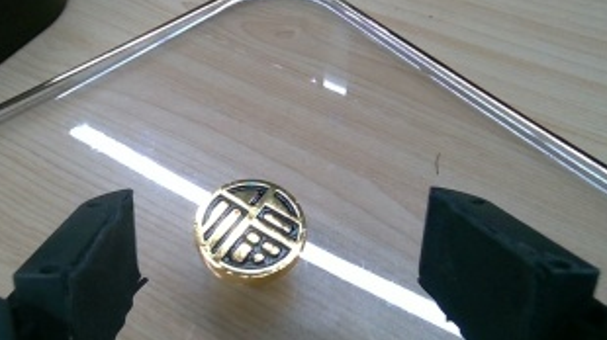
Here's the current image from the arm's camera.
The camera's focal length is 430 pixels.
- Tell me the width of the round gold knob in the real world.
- 0.031 metres
